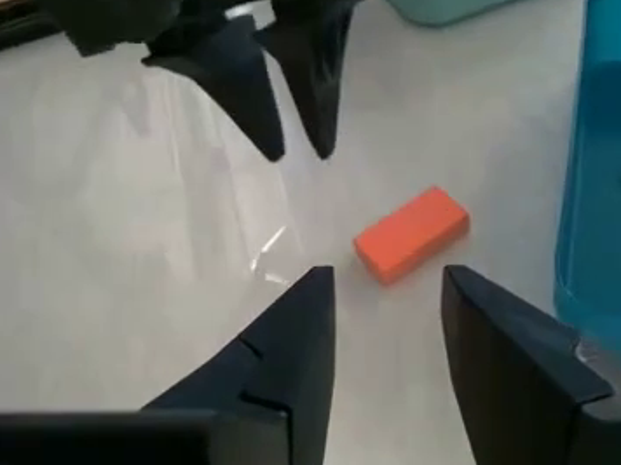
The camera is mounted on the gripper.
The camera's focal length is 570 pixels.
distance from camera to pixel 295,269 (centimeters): 33.0
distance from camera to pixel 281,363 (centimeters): 7.0
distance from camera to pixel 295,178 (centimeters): 37.5
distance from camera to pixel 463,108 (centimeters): 37.9
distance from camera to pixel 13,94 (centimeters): 51.7
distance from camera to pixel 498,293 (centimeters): 9.1
